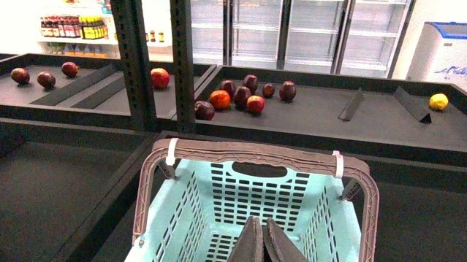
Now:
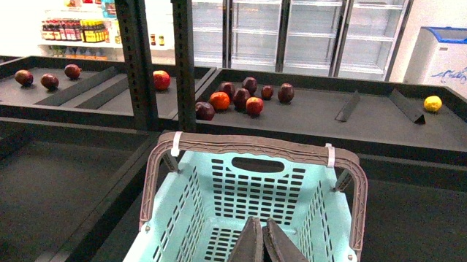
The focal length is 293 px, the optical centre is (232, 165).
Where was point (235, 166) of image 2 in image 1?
[236, 171]
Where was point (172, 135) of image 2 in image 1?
[167, 142]
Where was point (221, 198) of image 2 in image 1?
[221, 203]
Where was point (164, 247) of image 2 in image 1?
[160, 260]
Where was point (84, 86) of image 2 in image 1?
[81, 84]
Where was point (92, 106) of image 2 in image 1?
[89, 106]
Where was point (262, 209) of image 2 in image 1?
[263, 215]
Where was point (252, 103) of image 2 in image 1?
[253, 101]
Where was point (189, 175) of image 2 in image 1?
[187, 181]
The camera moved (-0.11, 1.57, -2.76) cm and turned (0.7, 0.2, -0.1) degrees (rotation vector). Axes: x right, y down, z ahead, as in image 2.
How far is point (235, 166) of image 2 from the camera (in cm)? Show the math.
Same point in image 1: (236, 171)
Lens distortion: small
Corrected for the turn = (236, 171) rotated by (-0.7, -0.2, 0.1) degrees = (235, 175)
Disparity in y = 175 - 166 = 9 px, too small to triangulate
Estimated depth ~ 59.7 cm
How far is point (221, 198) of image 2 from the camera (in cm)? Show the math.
Same point in image 1: (221, 203)
Lens distortion: small
Corrected for the turn = (221, 203) rotated by (-0.7, -0.2, 0.1) degrees = (220, 207)
Disparity in y = 207 - 198 = 9 px, too small to triangulate
Estimated depth ~ 63.7 cm
